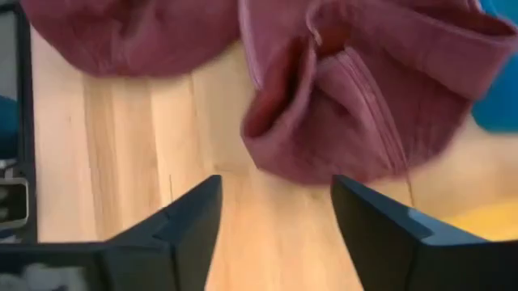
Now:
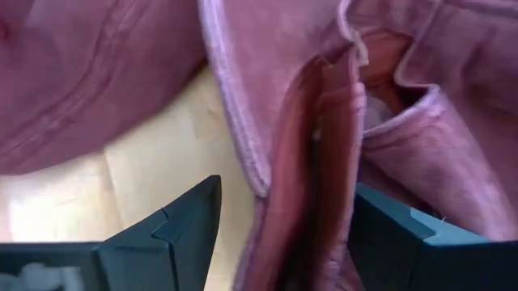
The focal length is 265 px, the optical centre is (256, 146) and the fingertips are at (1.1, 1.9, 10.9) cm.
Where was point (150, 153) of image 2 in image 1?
[214, 78]
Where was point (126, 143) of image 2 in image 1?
[203, 72]
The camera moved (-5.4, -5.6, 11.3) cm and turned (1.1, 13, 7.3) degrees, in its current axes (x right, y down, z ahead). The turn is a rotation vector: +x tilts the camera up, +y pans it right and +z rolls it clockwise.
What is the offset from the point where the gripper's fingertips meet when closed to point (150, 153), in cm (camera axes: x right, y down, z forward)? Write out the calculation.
Same point in image 1: (214, 78)
Lens distortion: small
Corrected for the turn = (214, 78) rotated by (-1.1, -13, -7.3) degrees = (141, 89)
Disparity in y = 89 - 153 = -64 px
Pixels from centre = 89 - 146 = -57 px
Depth = (focal length × move down - pixels from centre × move ahead) / disparity = (265 × (-5.6) - (-57) × 11.3) / (-64) = (-1484 - (-644.1)) / (-64) = -839.9 / (-64) = 13.1 cm
Right of the camera = (x - centre x) × depth / focal length = (150 - 256) × 13.1 / 265 = -5.2 cm
Down from the camera = (y - centre y) × depth / focal length = (153 - 146) × 13.1 / 265 = 0.3 cm
Offset = (right, down, depth) - fingertips = (-5.2, 0.3, 13.1) - (1.1, 1.9, 10.9) = (-6.3, -1.6, 2.2) cm
Between the fingers? no
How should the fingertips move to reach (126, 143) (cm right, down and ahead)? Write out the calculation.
Same point in image 1: (203, 72)
Lens distortion: small
Corrected for the turn = (203, 72) rotated by (-1.1, -13, -7.3) degrees = (127, 84)
Disparity in y = 84 - 143 = -59 px
Pixels from centre = 84 - 146 = -62 px
Depth = (focal length × move down - pixels from centre × move ahead) / disparity = (265 × (-5.6) - (-62) × 11.3) / (-59) = (-1484 - (-700.6)) / (-59) = -783.4 / (-59) = 13.3 cm
Right of the camera = (x - centre x) × depth / focal length = (126 - 256) × 13.3 / 265 = -6.5 cm
Down from the camera = (y - centre y) × depth / focal length = (143 - 146) × 13.3 / 265 = -0.2 cm
Offset = (right, down, depth) - fingertips = (-6.5, -0.2, 13.3) - (1.1, 1.9, 10.9) = (-7.6, -2.1, 2.4) cm
Between the fingers? no
